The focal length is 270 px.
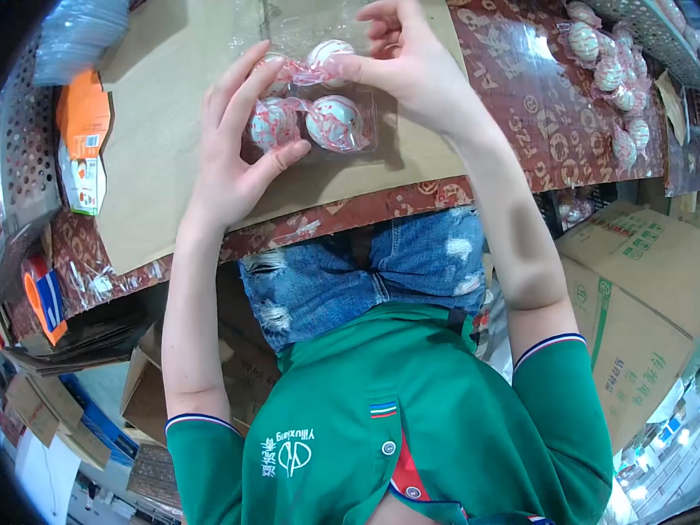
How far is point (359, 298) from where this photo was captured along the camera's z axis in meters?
0.339

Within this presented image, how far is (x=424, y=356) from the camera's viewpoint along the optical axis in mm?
260

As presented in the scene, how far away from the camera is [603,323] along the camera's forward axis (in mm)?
367

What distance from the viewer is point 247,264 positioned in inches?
12.58

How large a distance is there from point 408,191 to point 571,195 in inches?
27.05

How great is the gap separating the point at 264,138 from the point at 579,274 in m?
0.624

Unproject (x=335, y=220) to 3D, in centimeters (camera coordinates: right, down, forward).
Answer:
(-1.5, -4.3, 27.1)

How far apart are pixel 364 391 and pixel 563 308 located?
217 millimetres

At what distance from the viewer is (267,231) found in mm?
272

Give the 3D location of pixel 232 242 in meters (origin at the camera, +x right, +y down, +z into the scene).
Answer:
(-0.129, -0.022, 0.275)

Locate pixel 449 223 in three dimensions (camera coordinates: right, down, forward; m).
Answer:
(0.118, -0.047, 0.303)

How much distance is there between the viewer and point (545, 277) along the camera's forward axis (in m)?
0.207

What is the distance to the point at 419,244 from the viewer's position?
1.113 ft

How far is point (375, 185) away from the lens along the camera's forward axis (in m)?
0.255

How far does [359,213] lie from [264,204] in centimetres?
9.7

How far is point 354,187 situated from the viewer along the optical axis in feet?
0.842

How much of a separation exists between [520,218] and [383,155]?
5.52 inches
